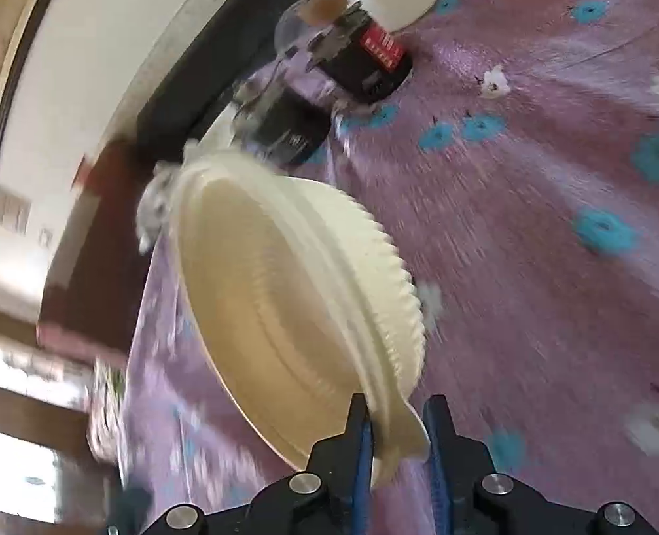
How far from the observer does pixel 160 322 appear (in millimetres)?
464

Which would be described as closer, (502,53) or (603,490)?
(603,490)

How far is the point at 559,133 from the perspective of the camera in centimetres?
15.2

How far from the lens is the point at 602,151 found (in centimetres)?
13.3

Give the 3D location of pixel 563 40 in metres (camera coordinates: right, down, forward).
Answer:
(0.121, -0.131, 0.168)

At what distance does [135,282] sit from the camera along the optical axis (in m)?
1.44

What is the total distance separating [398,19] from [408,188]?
0.19 m

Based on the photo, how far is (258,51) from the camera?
4.181 ft

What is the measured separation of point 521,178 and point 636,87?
0.239 ft

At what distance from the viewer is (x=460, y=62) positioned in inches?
8.89

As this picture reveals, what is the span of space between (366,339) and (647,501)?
106 millimetres

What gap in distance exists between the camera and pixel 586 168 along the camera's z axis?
0.450ft

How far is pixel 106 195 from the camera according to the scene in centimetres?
148.2

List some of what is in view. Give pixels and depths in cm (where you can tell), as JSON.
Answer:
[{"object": "purple flowered tablecloth", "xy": [629, 274], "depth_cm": 11.2}, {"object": "cream disposable bowl", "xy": [294, 307]}]

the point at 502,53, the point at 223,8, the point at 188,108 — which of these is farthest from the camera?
the point at 188,108

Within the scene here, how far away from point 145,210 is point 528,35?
0.58 meters

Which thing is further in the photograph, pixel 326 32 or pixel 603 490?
pixel 326 32

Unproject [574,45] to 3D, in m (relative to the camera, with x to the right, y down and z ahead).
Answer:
(0.124, -0.124, 0.161)
